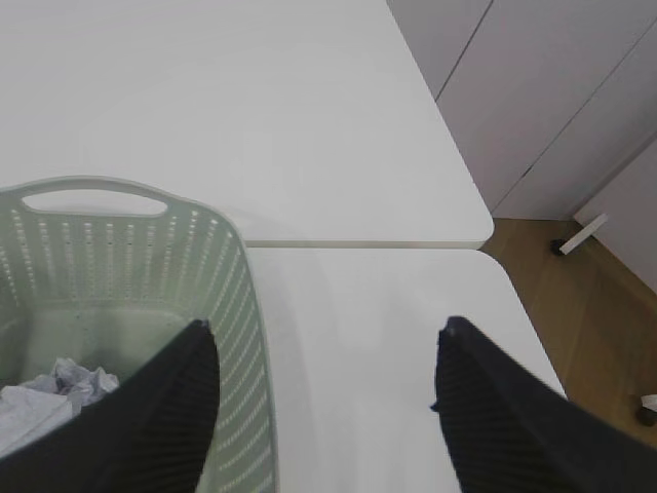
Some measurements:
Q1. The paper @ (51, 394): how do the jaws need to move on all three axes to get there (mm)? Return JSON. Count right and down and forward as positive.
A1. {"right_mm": -120, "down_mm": 87, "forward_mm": 77}

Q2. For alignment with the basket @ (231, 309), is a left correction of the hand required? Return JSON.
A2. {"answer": true}

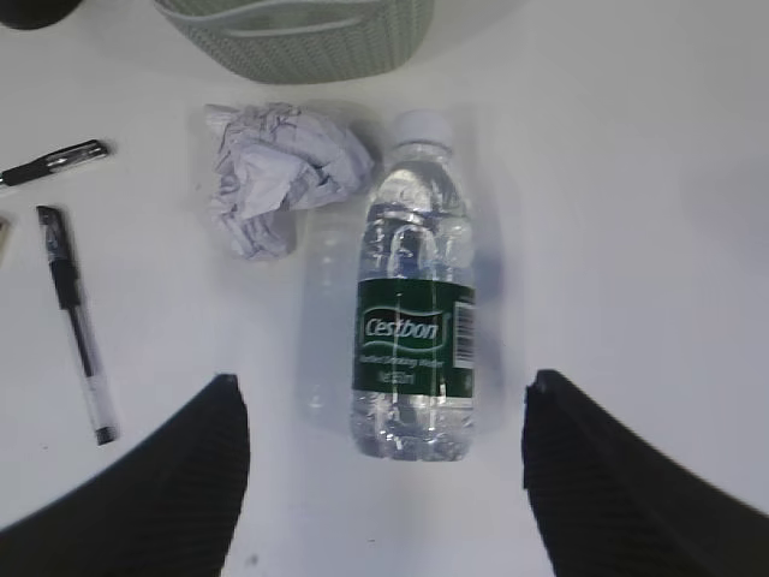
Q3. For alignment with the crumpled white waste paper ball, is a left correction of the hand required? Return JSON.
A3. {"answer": true}

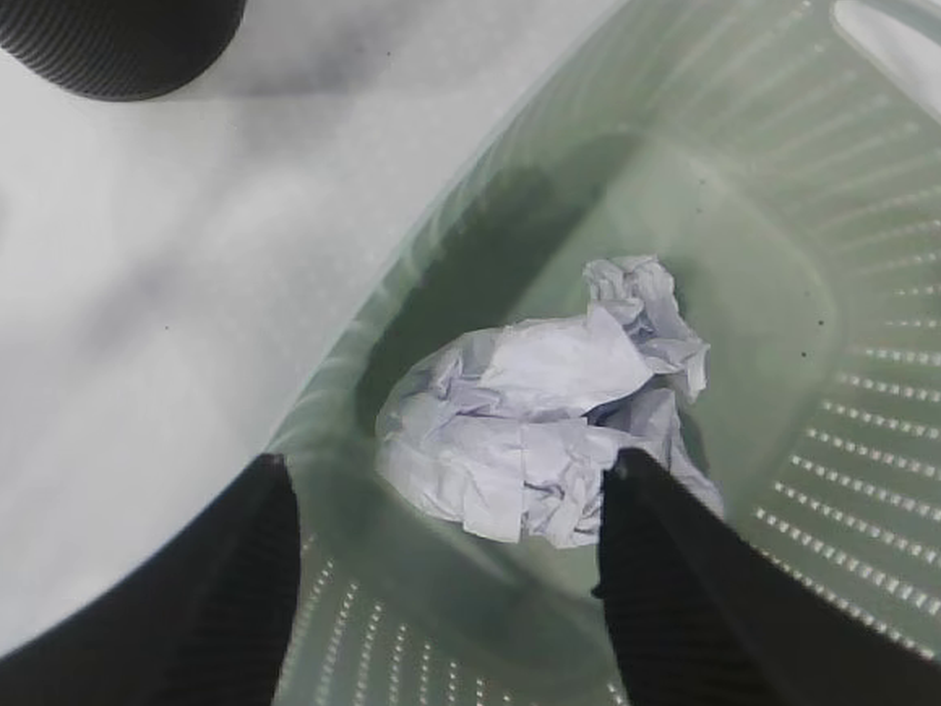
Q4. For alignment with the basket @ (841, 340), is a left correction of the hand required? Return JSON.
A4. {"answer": false}

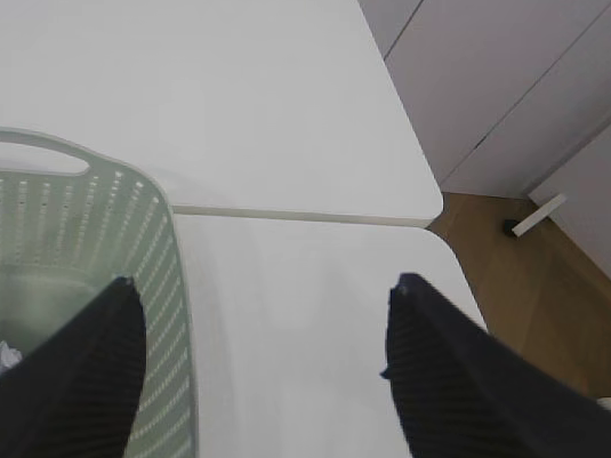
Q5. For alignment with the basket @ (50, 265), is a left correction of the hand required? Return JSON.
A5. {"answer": true}

